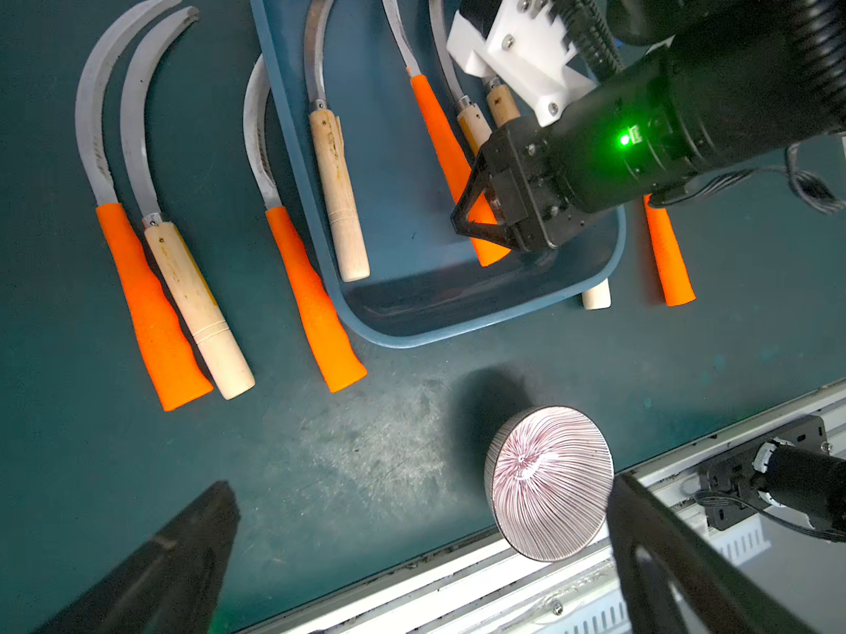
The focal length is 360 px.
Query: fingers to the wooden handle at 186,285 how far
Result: 23.4 cm
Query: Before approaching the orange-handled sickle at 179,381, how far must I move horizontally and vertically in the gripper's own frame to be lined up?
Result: left by 16.1 cm; down by 6.7 cm
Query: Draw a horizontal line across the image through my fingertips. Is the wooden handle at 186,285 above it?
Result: yes
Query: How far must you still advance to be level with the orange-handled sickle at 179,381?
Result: 13.9 cm
